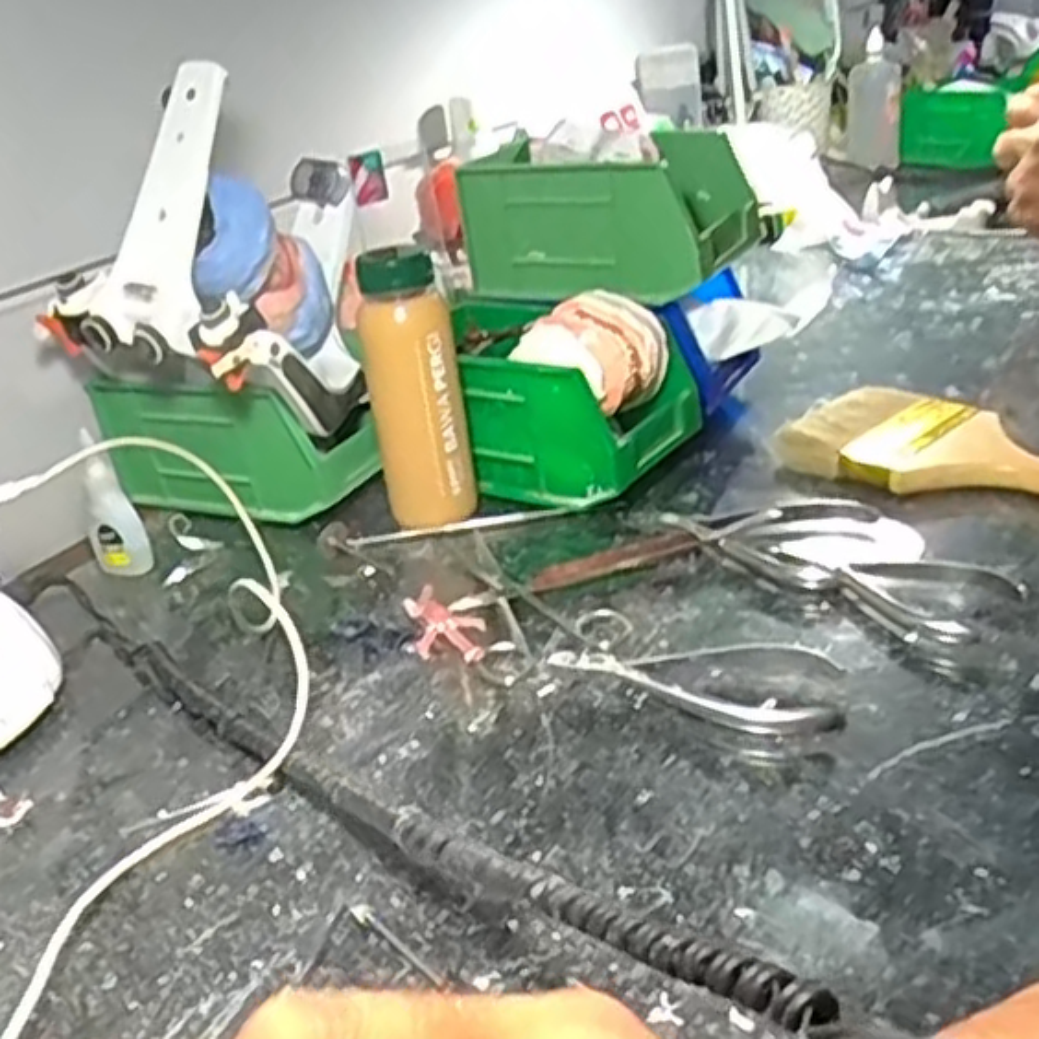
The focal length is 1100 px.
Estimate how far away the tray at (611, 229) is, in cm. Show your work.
Edge pixels: (464, 237), (764, 221)
Actual size ≈ 19.4 cm
Size in the image = √((764 − 464)² + (237 − 221)²) = 300 px
Distance = focal length × actual size / size in the image = 1100 × 19.4 / 300 = 71.1 cm
